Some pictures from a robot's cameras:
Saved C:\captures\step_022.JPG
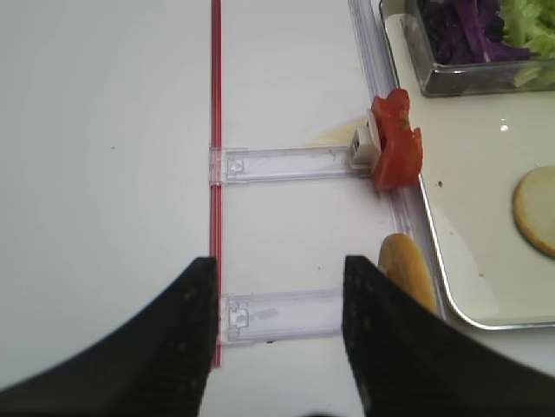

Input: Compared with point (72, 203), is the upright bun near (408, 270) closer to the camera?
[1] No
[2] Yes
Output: [2] Yes
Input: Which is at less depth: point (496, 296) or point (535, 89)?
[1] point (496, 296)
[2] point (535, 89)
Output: [1] point (496, 296)
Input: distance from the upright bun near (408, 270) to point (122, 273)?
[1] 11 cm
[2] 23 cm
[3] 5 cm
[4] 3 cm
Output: [2] 23 cm
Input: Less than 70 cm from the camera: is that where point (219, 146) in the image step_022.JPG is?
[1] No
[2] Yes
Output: [2] Yes
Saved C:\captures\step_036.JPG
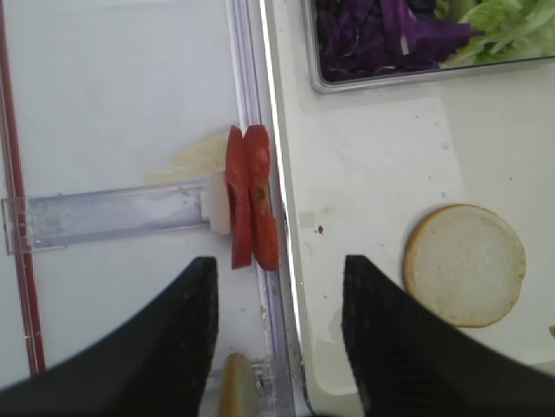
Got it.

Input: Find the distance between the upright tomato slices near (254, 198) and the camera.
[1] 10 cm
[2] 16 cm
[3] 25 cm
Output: [3] 25 cm
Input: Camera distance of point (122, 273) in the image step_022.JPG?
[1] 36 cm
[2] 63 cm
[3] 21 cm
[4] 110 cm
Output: [1] 36 cm
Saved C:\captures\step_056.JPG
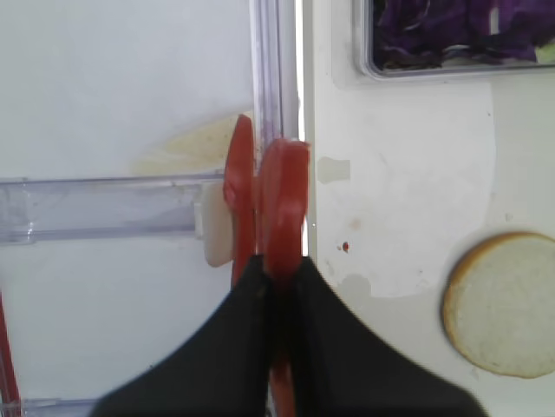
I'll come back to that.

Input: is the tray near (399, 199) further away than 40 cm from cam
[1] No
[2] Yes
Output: [1] No
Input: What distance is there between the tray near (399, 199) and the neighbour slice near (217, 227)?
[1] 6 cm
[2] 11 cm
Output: [2] 11 cm
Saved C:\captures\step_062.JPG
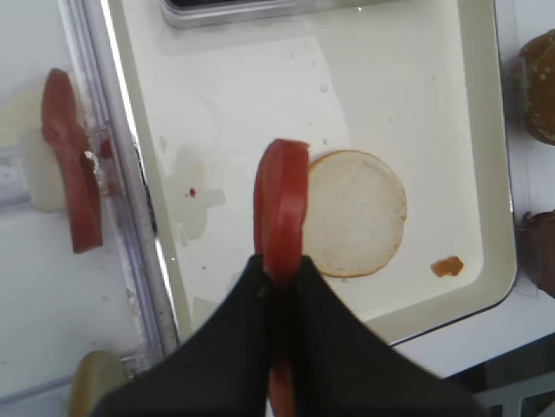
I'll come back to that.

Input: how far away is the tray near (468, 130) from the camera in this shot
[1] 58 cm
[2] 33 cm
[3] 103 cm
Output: [2] 33 cm
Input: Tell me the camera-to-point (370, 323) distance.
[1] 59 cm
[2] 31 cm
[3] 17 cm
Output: [2] 31 cm
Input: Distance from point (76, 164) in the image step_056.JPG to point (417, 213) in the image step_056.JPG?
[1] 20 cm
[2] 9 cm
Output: [1] 20 cm
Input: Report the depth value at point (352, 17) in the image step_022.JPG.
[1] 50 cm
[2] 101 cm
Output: [1] 50 cm
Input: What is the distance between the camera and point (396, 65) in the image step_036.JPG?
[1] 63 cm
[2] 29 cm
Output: [2] 29 cm
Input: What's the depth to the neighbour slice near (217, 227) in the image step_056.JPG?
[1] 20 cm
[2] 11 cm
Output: [1] 20 cm
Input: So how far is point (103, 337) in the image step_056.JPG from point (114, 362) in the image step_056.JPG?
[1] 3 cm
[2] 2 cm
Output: [2] 2 cm
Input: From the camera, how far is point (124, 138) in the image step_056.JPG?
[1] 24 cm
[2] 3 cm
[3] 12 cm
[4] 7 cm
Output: [1] 24 cm
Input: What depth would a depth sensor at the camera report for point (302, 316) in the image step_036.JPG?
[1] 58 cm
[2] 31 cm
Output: [2] 31 cm
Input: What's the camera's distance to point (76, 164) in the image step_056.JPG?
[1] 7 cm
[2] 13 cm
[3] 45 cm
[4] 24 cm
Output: [4] 24 cm
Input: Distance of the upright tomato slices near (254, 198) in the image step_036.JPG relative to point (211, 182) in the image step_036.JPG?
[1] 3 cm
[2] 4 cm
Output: [1] 3 cm
